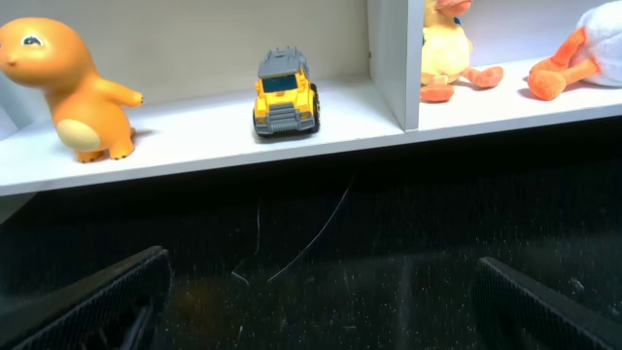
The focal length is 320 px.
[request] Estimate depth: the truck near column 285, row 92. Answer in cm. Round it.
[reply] 29 cm
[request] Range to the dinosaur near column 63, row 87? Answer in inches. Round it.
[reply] 11 in
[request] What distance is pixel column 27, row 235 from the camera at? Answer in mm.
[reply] 406 mm
